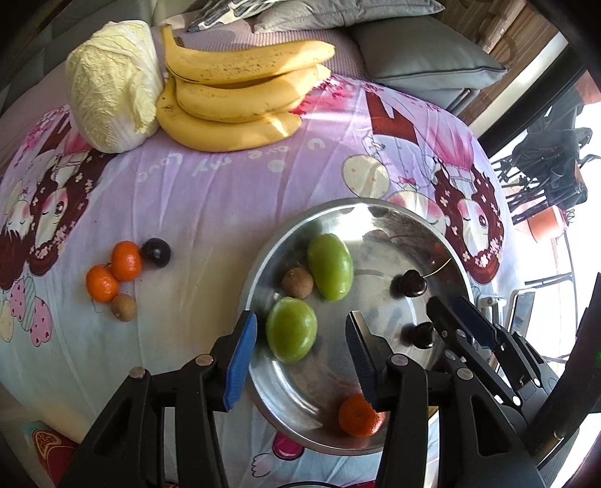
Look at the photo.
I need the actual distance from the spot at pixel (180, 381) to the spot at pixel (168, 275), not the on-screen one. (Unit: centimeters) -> 14.8
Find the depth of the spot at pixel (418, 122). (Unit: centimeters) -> 29.8
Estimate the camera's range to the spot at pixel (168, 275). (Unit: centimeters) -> 18.5
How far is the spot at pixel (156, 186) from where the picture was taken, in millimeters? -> 201
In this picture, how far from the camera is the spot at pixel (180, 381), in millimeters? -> 63
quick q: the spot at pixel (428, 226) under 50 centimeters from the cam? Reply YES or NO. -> YES
